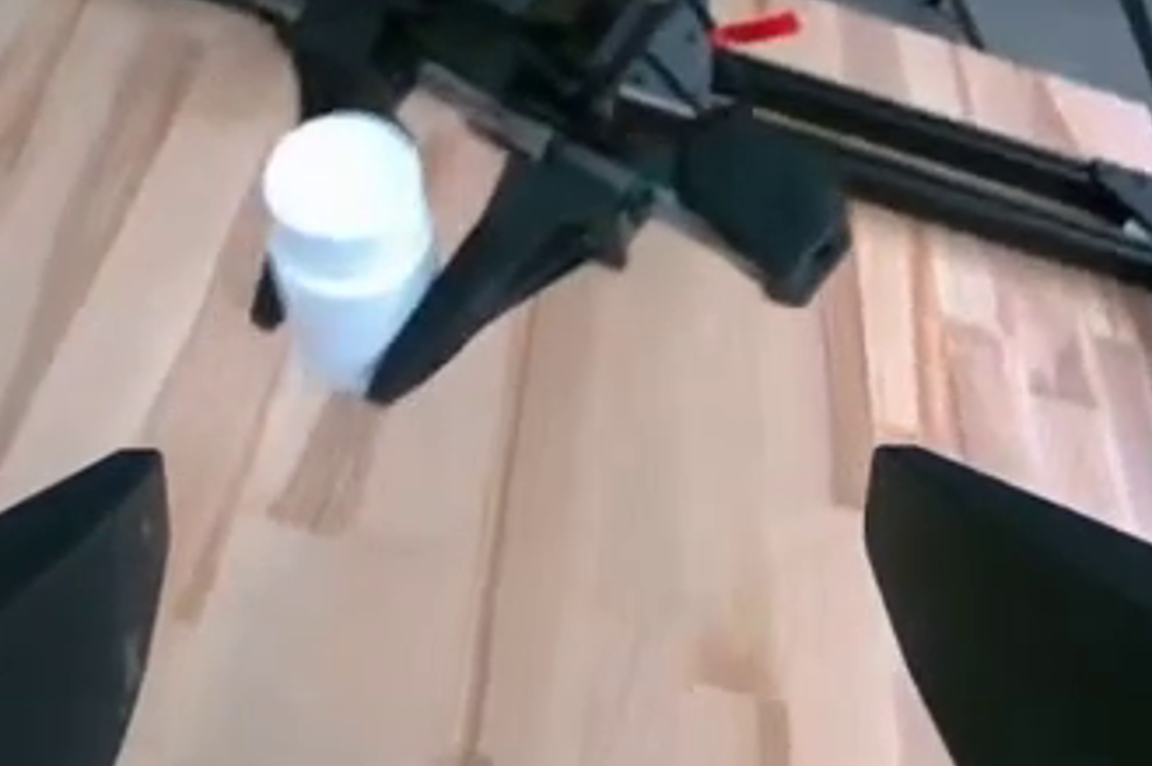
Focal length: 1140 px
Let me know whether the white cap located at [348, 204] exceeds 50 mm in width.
no
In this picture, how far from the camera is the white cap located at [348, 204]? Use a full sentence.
From where the picture was taken, the white cap located at [348, 204] is about 25.6 cm away.
